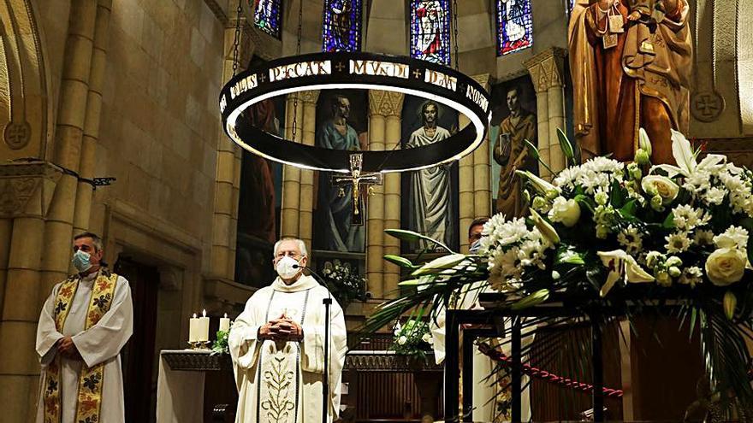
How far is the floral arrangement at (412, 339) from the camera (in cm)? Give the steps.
Edges: (392, 337), (432, 337)
Physical size ~ 29.2 cm
Apparent size = 432 - 392 = 40 px
Focal length ~ 780 px
Distance from the camera = focal length * physical size / apparent size = 780 * 29.2 / 40 = 569.4 cm
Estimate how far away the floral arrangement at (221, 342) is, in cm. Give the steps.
Edges: (220, 330), (220, 355)
Physical size ~ 19.0 cm
Apparent size = 355 - 330 = 25 px
Distance from the camera = focal length * physical size / apparent size = 780 * 19.0 / 25 = 592.8 cm
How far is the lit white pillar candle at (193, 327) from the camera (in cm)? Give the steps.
Edges: (194, 313), (192, 342)
Physical size ~ 23.8 cm
Apparent size = sqrt((194 - 192)**2 + (342 - 313)**2) = 29 px
Distance from the camera = focal length * physical size / apparent size = 780 * 23.8 / 29 = 640.1 cm
